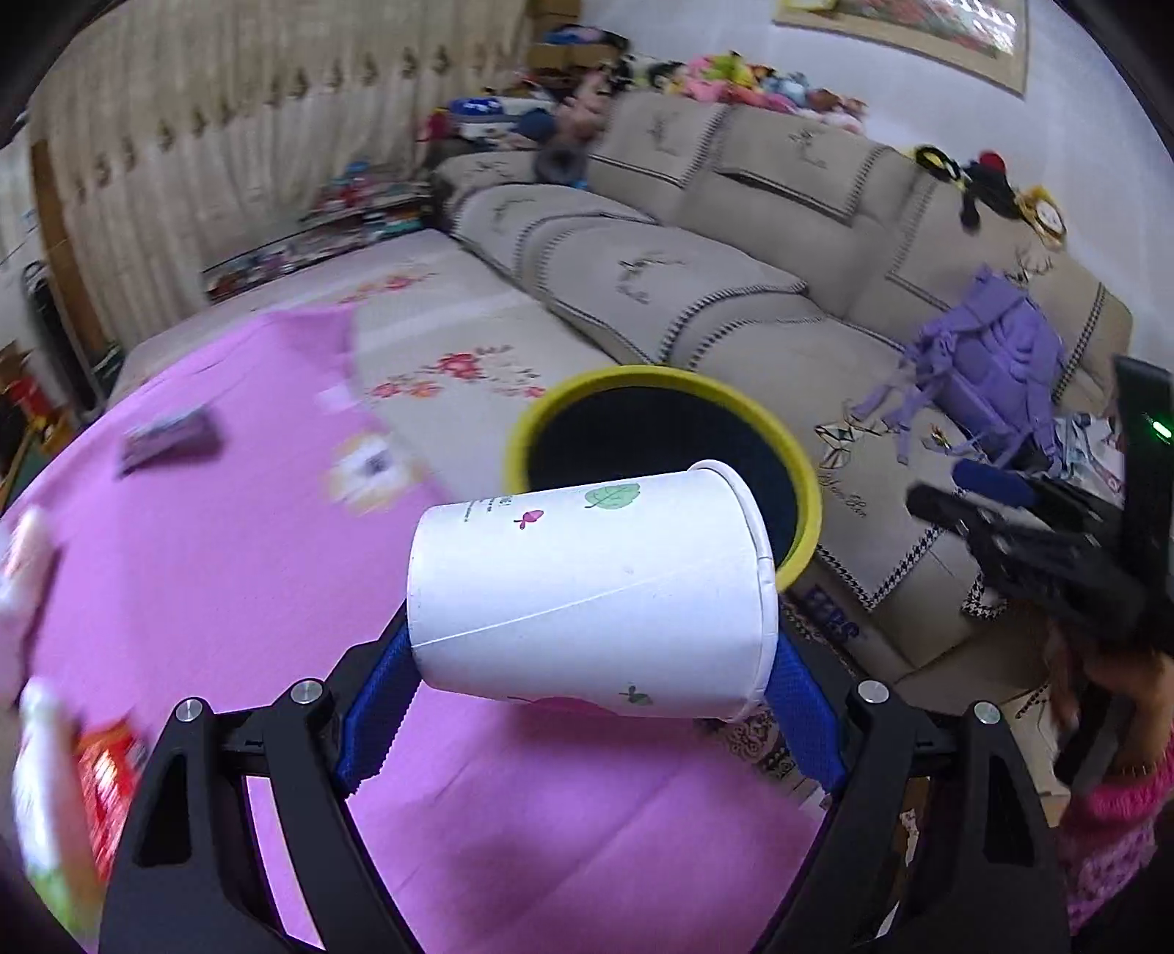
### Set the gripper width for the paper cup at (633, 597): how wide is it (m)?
0.053 metres

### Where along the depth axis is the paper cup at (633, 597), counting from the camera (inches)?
3.6 inches

